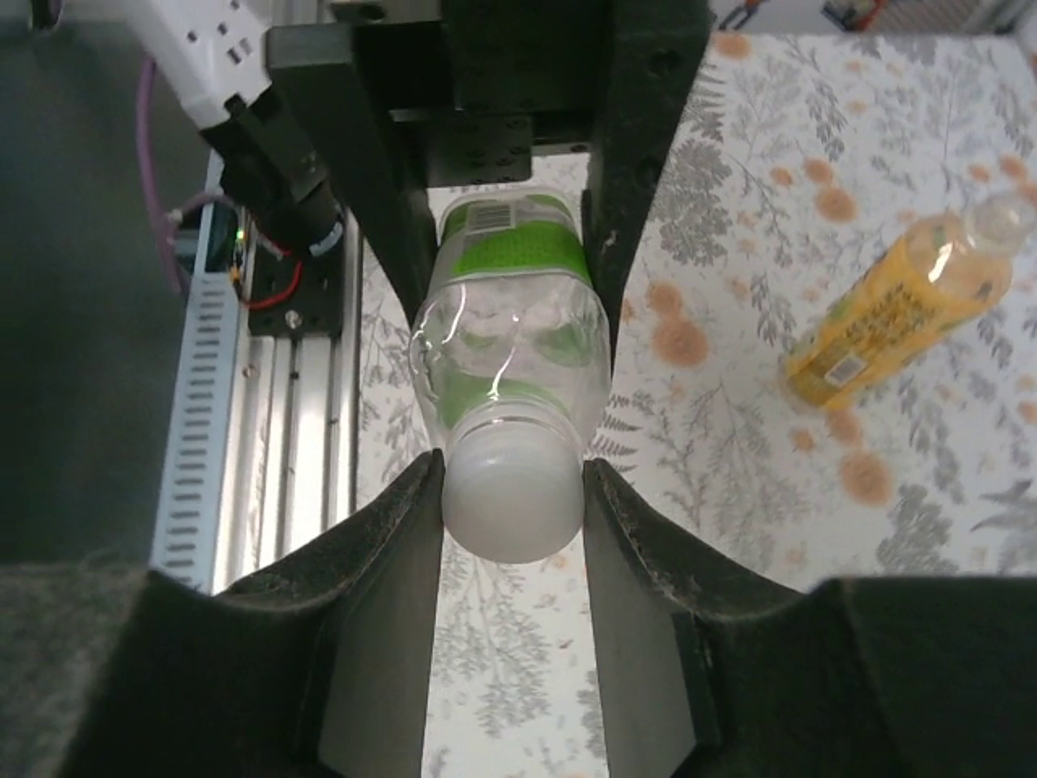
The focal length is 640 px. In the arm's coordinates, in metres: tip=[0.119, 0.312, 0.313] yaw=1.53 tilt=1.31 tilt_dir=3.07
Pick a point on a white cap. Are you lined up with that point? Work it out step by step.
White cap: pixel (512, 485)
Spot straight below the gripper: (514, 468)
Offset right in the picture ≈ -0.002 m
Offset up in the picture ≈ -0.008 m
Picture right, in the arm's axes = (cos(yaw), sin(yaw)) = (cos(1.53), sin(1.53)) = (0.041, 0.999)
Picture up, in the arm's axes = (-sin(yaw), cos(yaw)) = (-0.999, 0.041)
Move = offset right × picture right + offset up × picture up = -0.002 × (0.041, 0.999) + (-0.008) × (-0.999, 0.041) = (0.008, -0.002) m
Goal = tip + move = (0.119, 0.312) + (0.008, -0.002) = (0.127, 0.310) m
Distance to move = √(0.008² + (-0.002)²) = 0.008 m
Lined up (within 0.02 m)? 0.008 < 0.02, so yes
